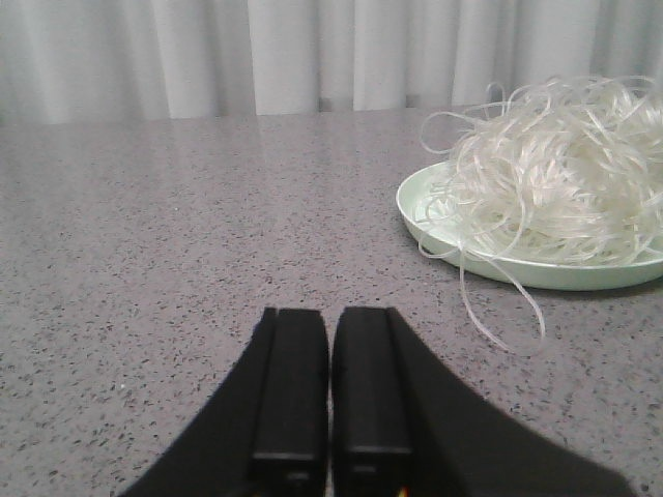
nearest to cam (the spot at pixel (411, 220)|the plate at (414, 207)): the spot at pixel (411, 220)
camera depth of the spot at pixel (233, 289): 29.4cm
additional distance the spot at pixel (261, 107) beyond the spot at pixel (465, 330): 45.8cm
